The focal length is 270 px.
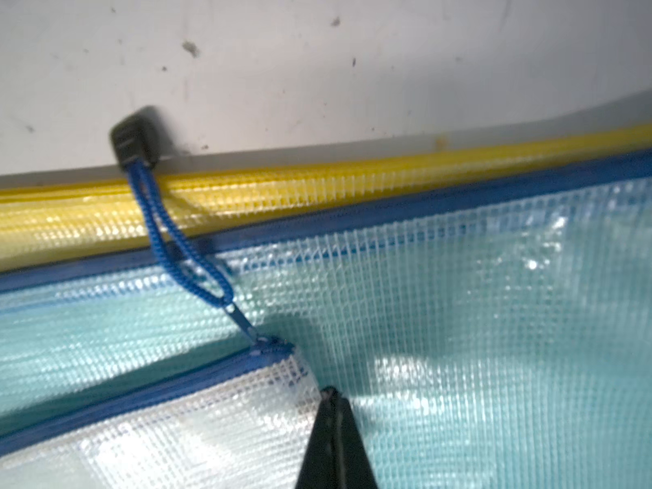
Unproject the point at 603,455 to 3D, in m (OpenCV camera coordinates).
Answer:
(0.099, 0.070, 0.096)

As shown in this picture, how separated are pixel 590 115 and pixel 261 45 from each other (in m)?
0.097

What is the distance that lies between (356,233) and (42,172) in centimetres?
10.2

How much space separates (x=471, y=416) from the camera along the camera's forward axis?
0.097 m

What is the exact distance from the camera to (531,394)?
0.093m

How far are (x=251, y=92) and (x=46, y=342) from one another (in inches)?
4.01

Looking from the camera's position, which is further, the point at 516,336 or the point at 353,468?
the point at 516,336

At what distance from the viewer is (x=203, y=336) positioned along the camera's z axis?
90mm

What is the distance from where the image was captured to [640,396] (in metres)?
0.087

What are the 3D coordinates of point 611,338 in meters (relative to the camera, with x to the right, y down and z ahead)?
(0.088, 0.027, 0.084)

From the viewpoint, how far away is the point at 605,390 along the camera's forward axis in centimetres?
8.9

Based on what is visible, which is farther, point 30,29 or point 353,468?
point 30,29

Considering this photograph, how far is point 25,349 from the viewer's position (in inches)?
3.59

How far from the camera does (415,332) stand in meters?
0.090

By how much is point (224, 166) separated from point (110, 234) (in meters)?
0.041

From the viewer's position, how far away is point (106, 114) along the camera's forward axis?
86 mm

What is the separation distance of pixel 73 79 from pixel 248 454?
13.1 cm

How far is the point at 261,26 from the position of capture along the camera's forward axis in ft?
0.266

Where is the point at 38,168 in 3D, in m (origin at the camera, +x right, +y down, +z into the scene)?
(-0.092, -0.023, 0.089)
